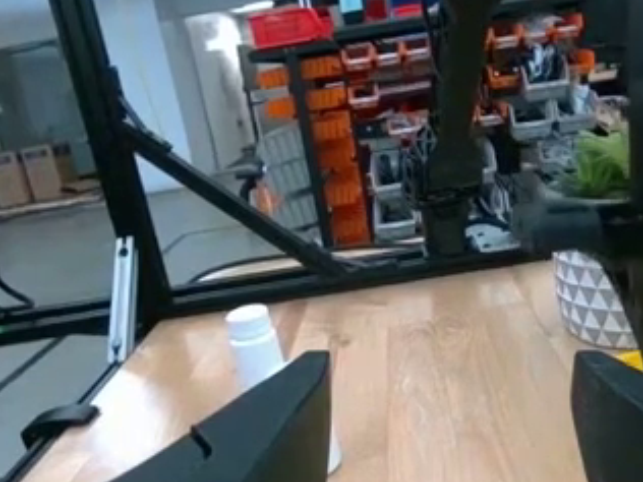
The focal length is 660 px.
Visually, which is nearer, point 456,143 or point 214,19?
point 456,143

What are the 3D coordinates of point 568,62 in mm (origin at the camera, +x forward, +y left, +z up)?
(2167, -842, 607)

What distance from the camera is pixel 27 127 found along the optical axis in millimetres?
5210

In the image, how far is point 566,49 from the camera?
2163mm

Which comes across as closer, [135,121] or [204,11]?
[135,121]

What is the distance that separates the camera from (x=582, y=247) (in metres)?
0.325

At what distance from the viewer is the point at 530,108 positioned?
2.128 meters

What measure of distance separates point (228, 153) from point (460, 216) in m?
4.628

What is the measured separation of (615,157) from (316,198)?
7.134 feet

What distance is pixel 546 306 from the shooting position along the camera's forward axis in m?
0.618

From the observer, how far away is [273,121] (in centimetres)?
278.4

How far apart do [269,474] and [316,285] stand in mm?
724

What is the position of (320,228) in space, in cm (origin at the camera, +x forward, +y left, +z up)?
(267.8, -0.6, 4.7)

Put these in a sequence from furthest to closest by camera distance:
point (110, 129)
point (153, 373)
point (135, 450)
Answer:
point (110, 129)
point (153, 373)
point (135, 450)

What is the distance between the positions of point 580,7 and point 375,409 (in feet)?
6.903

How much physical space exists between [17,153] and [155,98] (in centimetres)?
112.2

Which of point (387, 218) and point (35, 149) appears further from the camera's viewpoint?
point (35, 149)

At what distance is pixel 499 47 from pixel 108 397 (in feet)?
6.018

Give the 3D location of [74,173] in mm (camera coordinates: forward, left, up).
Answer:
(5248, 1865, 506)

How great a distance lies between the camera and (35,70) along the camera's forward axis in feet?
16.818

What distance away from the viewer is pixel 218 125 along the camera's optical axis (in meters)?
5.227

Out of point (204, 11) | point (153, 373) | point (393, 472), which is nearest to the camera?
point (393, 472)

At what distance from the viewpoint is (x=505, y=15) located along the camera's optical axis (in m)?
2.148
